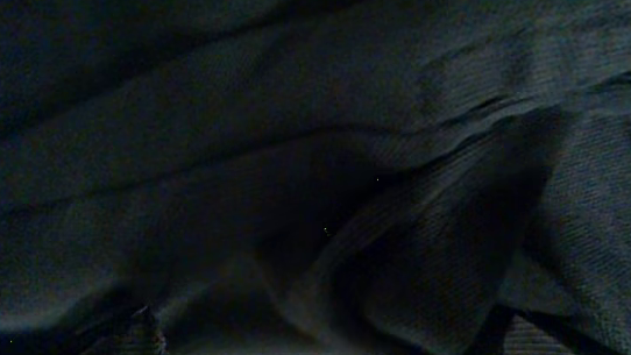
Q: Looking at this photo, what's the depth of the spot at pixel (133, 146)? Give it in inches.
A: around 3.9in
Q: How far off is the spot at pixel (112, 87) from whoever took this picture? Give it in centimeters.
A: around 9.8cm
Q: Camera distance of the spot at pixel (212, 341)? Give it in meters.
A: around 0.104m
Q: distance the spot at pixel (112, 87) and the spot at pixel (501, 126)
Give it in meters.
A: around 0.094m
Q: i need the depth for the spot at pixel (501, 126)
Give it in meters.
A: around 0.081m
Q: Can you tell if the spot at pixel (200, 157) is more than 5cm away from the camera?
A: yes
